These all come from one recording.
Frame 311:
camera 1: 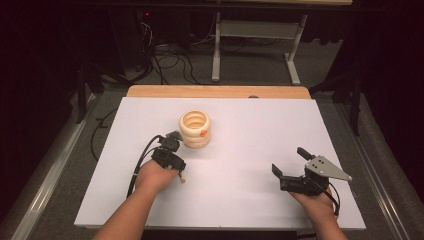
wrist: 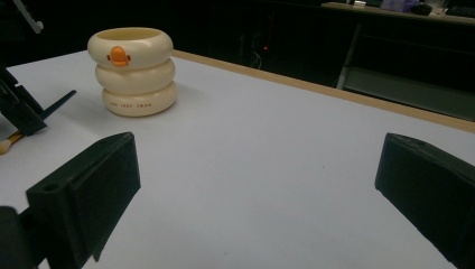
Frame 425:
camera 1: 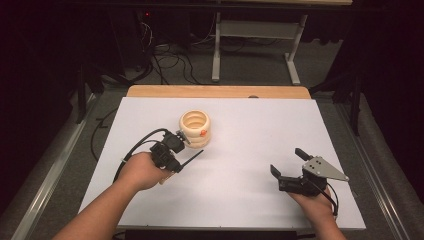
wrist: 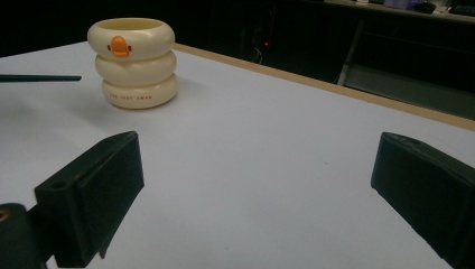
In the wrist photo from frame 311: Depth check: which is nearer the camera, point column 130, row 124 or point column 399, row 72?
point column 130, row 124
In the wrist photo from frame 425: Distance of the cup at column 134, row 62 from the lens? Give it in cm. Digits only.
28.5
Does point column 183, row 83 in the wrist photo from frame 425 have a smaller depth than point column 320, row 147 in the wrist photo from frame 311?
Nope.
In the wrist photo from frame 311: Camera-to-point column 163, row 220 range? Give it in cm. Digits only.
19.5
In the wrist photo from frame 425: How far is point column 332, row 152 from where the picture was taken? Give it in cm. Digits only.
26.9
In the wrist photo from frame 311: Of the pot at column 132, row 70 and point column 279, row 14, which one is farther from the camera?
point column 279, row 14
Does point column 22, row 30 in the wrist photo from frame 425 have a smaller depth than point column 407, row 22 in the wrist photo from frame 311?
Yep.
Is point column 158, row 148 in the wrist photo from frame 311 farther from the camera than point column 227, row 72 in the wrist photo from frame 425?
Nope.
